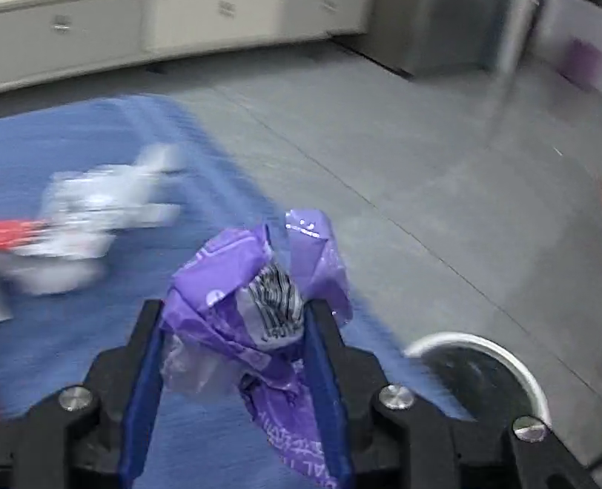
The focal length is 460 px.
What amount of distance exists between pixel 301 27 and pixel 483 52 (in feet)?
4.397

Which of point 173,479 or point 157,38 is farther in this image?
point 157,38

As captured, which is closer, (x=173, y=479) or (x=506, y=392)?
(x=173, y=479)

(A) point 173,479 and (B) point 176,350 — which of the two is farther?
(A) point 173,479

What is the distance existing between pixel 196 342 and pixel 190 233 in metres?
0.257

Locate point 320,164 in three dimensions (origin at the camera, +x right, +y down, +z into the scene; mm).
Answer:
(62, -241, 1377)

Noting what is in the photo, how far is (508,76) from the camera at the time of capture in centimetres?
270.1

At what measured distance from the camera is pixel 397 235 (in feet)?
3.931

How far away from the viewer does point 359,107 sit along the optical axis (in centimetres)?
175.6

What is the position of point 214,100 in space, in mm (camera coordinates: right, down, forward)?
(-304, -515, 1550)

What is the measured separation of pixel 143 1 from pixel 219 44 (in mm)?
395

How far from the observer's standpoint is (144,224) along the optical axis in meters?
0.345

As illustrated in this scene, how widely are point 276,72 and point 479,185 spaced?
975 millimetres

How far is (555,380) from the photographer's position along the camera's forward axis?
0.927 metres

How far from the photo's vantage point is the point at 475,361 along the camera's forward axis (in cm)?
62.9

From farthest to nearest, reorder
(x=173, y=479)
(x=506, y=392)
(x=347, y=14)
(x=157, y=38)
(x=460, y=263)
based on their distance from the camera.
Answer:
(x=347, y=14)
(x=157, y=38)
(x=460, y=263)
(x=506, y=392)
(x=173, y=479)

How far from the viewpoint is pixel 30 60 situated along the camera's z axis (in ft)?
3.717

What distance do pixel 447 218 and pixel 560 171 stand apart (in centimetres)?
89.0

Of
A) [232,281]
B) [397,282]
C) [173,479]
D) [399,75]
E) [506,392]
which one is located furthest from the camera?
[399,75]

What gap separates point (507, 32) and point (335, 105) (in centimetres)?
163.4

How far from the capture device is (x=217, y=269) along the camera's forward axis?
0.123 m

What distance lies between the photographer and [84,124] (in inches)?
17.50

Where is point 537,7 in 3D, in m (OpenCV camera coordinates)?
(1.982, -1.796, 2.936)
